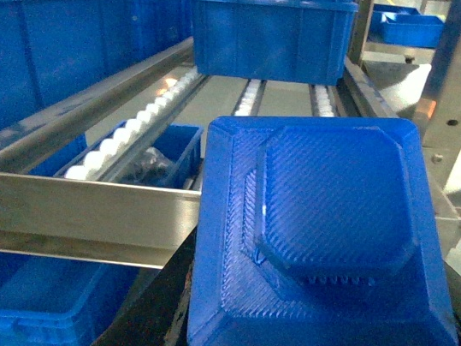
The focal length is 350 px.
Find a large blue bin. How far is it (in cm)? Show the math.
Location: (274, 7)
Endpoints: (193, 2), (355, 10)
Apparent size = √((355 - 193)² + (10 - 2)²) = 162 px
Real size ≈ 32.3 cm
Distance from the camera = focal length · real size / apparent size = 350 · 32.3 / 162 = 69.8 cm
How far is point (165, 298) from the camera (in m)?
0.064
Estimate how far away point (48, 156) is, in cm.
41.8
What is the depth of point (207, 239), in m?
0.063
